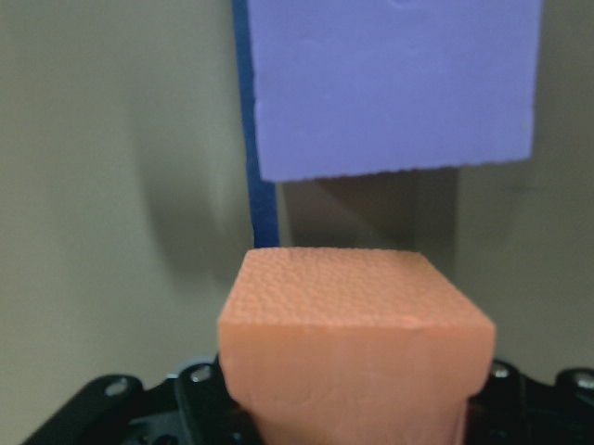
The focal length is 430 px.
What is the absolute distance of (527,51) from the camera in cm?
8.9

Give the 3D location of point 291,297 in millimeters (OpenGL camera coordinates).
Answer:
(-3, -19, -108)

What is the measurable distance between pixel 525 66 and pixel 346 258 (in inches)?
2.98

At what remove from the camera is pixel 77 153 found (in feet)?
0.512

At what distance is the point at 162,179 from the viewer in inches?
6.24

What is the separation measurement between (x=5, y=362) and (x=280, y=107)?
6.77 inches

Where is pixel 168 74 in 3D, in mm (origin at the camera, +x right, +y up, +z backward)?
(-47, 50, -148)

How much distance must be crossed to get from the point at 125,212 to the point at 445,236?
4.75 inches

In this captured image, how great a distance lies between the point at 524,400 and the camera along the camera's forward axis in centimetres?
9.7

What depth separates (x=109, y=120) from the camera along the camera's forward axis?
0.153m

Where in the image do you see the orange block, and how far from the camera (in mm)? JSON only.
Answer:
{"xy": [357, 338], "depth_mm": 95}

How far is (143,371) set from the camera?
0.596 ft

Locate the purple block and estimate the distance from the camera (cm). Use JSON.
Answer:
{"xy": [394, 88], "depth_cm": 9.0}

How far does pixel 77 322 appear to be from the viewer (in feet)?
0.575

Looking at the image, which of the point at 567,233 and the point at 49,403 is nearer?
the point at 567,233

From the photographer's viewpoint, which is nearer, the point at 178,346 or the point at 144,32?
the point at 144,32

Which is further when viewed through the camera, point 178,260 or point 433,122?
point 178,260

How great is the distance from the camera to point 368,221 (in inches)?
6.39
